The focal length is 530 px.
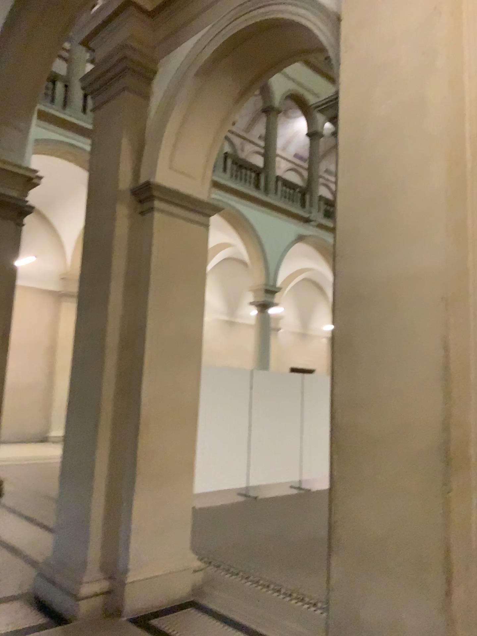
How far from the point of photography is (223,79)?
4113mm

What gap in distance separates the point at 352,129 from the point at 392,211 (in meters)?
0.50

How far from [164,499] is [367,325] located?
246 centimetres

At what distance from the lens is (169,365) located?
165 inches

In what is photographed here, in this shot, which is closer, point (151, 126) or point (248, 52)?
point (248, 52)

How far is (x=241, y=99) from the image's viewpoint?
170 inches

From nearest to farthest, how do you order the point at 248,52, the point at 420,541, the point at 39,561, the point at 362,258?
the point at 420,541, the point at 362,258, the point at 248,52, the point at 39,561

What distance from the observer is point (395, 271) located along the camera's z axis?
2.27 meters

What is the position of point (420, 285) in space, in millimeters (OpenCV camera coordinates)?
(739, -125, 2182)

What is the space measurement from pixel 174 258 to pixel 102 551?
2.26 m

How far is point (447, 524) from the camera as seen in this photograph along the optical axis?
2029 mm

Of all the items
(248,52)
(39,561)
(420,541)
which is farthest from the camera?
(39,561)

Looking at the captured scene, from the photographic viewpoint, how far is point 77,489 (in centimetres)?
390

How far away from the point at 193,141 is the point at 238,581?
362 cm

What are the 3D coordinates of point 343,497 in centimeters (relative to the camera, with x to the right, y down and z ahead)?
(44, 77, 228)

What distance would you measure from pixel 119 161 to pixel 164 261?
2.86 ft

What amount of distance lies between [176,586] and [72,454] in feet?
4.13

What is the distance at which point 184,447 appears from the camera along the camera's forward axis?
4172mm

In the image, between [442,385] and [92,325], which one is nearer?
[442,385]

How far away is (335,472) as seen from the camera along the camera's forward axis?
2.34 m

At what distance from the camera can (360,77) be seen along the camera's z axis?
2549 mm

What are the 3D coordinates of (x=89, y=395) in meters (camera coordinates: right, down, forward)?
(-1.12, 0.59, 3.98)

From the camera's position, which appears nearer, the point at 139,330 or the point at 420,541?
the point at 420,541
